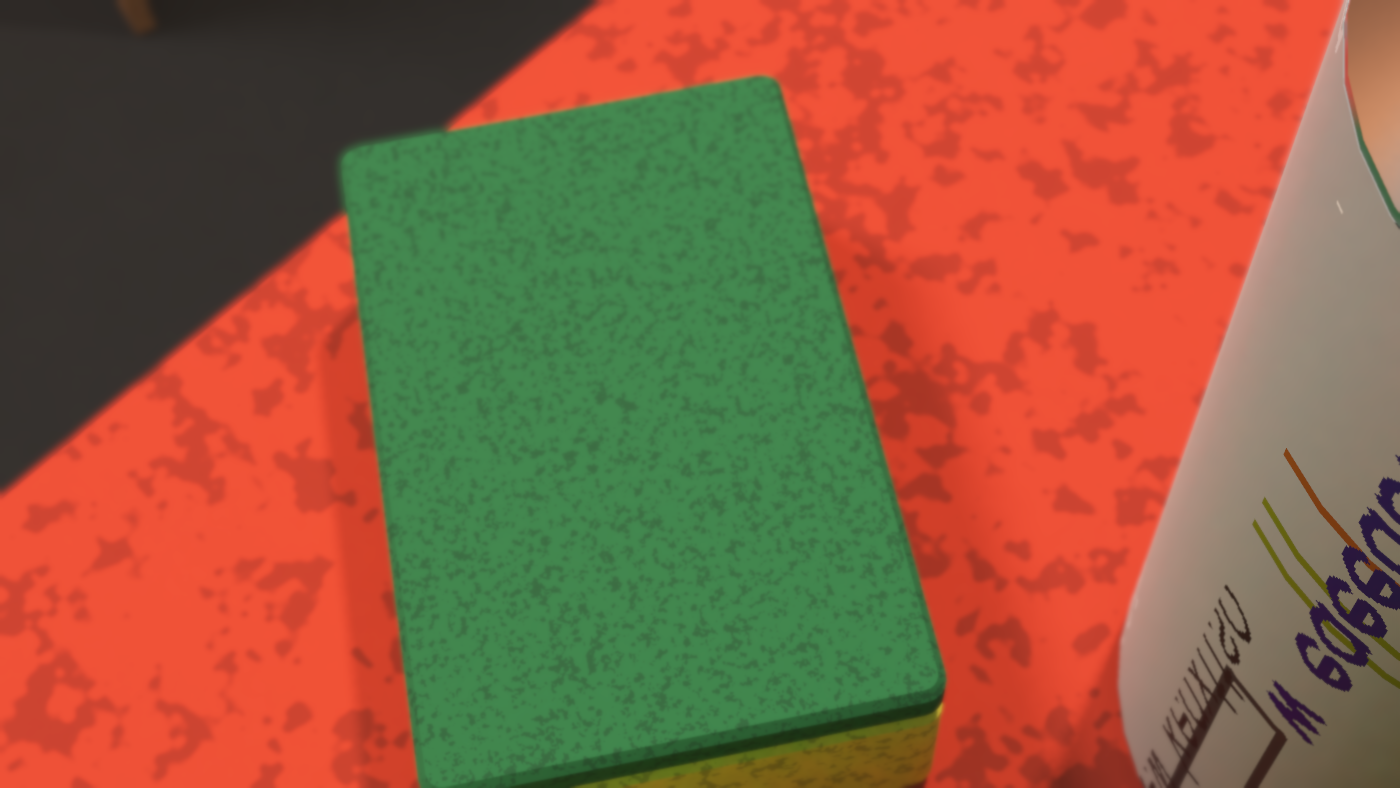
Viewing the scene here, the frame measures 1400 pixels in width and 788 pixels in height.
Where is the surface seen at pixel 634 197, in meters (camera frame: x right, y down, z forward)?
(-0.008, -0.025, 0.245)

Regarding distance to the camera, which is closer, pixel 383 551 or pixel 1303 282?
pixel 1303 282

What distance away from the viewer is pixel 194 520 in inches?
10.13

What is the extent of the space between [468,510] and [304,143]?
1.127 meters

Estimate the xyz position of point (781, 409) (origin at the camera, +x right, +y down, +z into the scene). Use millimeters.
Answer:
(10, 2, 228)

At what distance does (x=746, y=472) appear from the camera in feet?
0.736

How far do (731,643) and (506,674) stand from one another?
2.5 cm

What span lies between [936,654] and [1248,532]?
1.88 inches

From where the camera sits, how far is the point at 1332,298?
145 mm

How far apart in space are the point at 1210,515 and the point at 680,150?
0.092 meters

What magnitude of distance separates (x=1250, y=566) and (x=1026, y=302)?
0.097 metres

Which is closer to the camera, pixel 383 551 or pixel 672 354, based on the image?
pixel 672 354

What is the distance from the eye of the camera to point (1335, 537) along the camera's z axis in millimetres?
158

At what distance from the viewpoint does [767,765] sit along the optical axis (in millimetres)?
217

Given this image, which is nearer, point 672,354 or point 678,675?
point 678,675

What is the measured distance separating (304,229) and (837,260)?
1.041 metres

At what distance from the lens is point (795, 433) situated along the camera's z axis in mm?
227

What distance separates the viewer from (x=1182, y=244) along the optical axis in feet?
0.896

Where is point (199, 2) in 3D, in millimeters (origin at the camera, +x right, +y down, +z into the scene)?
(-352, -276, 1378)

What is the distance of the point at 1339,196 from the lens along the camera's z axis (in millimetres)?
140

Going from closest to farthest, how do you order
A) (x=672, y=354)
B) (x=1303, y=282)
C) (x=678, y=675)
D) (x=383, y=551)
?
1. (x=1303, y=282)
2. (x=678, y=675)
3. (x=672, y=354)
4. (x=383, y=551)

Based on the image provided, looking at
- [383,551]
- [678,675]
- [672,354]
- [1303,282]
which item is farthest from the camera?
[383,551]

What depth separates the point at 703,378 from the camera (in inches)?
9.10
